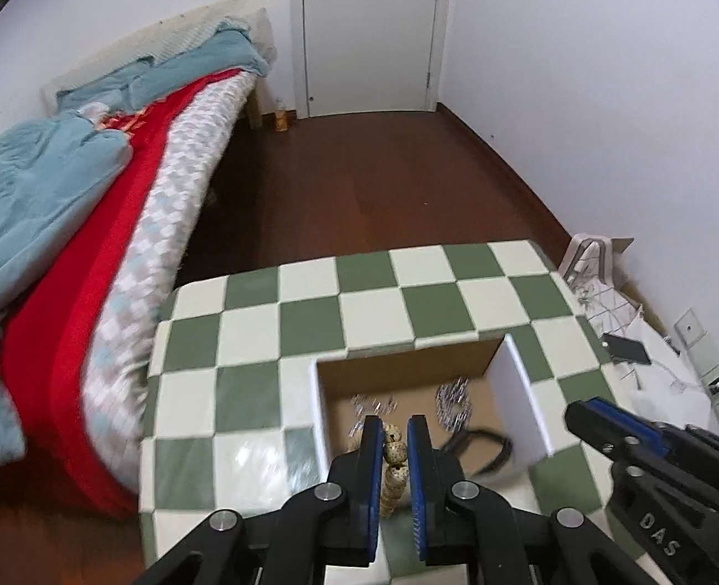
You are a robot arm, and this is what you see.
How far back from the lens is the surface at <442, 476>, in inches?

From where the picture was taken, the surface at <442, 476> is about 3 in away.

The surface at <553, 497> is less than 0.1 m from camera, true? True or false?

false

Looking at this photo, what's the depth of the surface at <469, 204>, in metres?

The range from the camera to the surface at <469, 204> is 1.28 m.

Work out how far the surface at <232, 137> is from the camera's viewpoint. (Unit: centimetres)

The depth of the surface at <232, 137> is 182 cm.

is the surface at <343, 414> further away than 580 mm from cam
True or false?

false

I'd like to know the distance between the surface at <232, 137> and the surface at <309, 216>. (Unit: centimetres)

The vector from the surface at <232, 137> to the surface at <309, 216> has a length of 109 cm.

